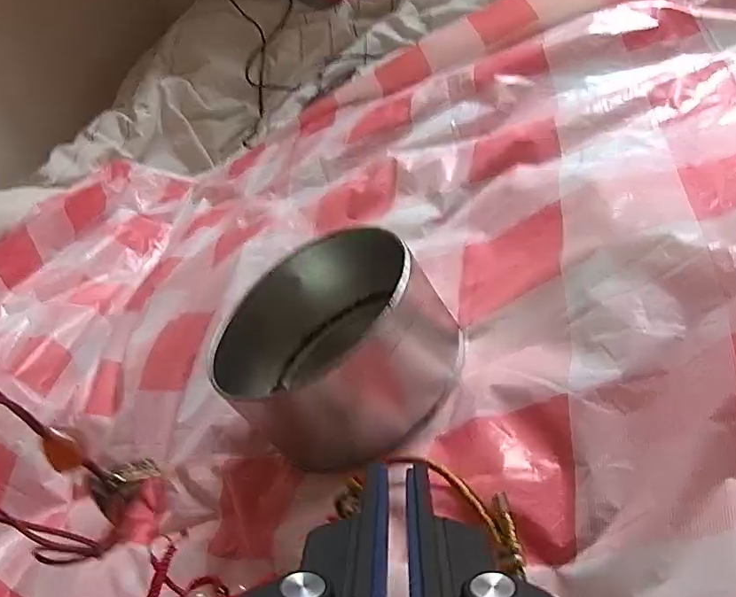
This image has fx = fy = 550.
Q: Depth estimate for point (561,263), please. Give it in cm.
A: about 21.0 centimeters
Q: How far back from the lens is point (589,484) in cm?
A: about 14.2 centimeters
Q: Is point (179,337) more distant from the camera than 22 centimeters? True or false?
A: true
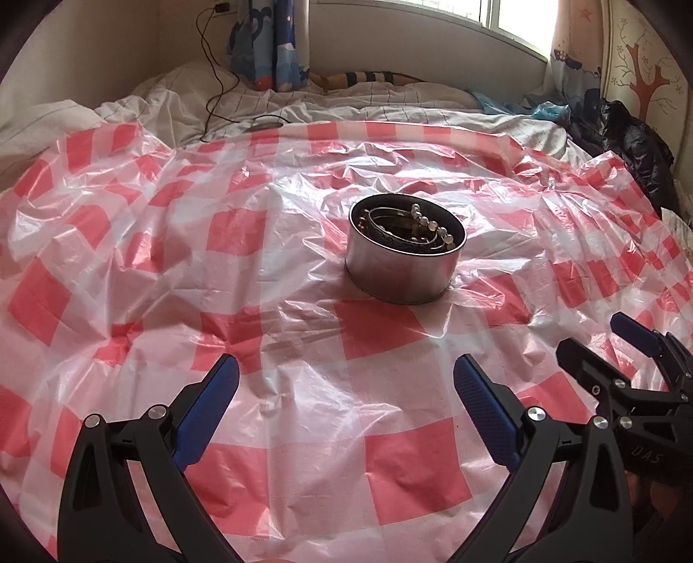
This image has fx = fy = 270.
Q: Depth estimate for point (371,75), please. Give it in cm.
A: about 78.2 centimeters
Q: How far back from the lens is point (176,291) in cm?
A: about 18.8 centimeters
Q: Is point (364,306) more distant from the camera than 40 centimeters? True or false?
A: false
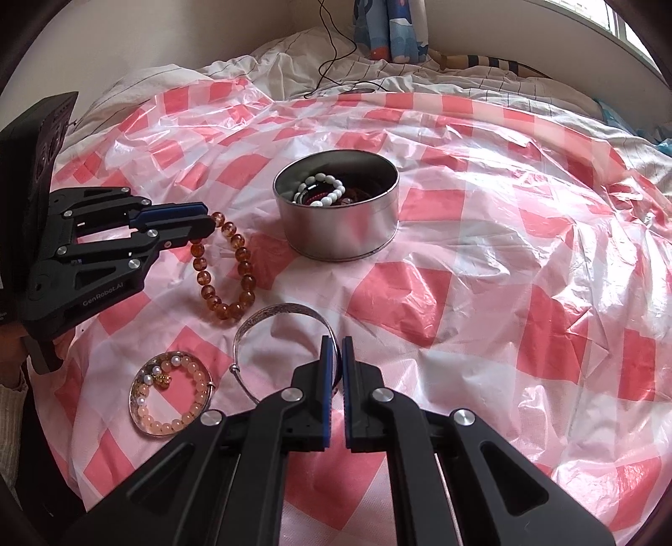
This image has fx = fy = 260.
Q: Depth estimate for point (478,199), please. Give it in cm.
A: about 20.4 centimeters
Q: How far back from the lens is point (285,154) in cm?
A: about 28.8 centimeters
Q: Is point (211,253) more distant from the camera than 30 centimeters? True or false?
A: false
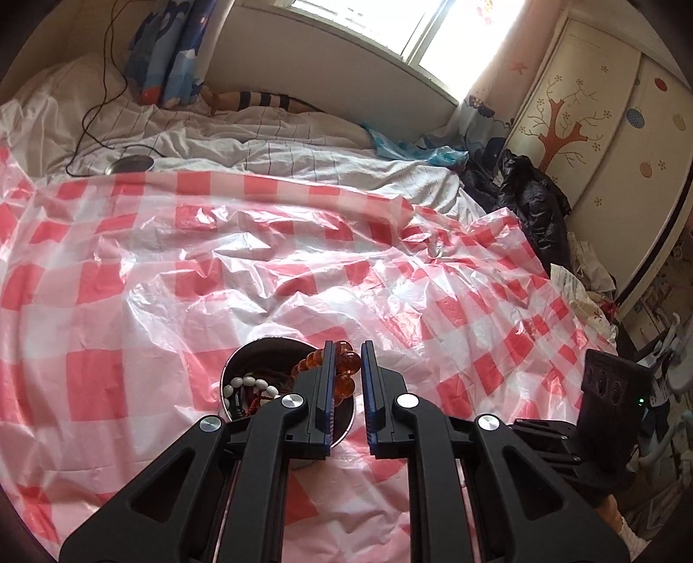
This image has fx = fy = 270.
Q: Depth estimate for point (158,408), please. Give it in cm.
A: about 14.7 centimeters
Q: How far back from the lens is point (450,237) in cm?
A: about 66.8 centimeters
Q: Is point (492,320) more distant from the camera than 50 centimeters? True or false?
A: false
